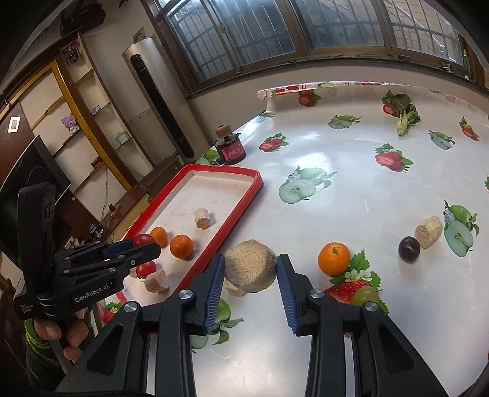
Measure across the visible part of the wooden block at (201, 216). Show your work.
Physical span ≈ 3.4 cm
Endpoints: (201, 207), (203, 229)
Span in the image = √((203 − 201)² + (229 − 207)²) = 22 px
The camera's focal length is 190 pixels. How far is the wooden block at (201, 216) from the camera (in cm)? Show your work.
Depth = focal length × physical span ÷ span in the image = 190 × 3.4 ÷ 22 = 29.4 cm
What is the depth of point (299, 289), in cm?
8.3
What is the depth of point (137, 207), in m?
1.58
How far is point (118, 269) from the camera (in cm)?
12.7
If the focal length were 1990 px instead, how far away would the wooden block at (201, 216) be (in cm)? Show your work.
Depth = focal length × physical span ÷ span in the image = 1990 × 3.4 ÷ 22 = 307.5 cm
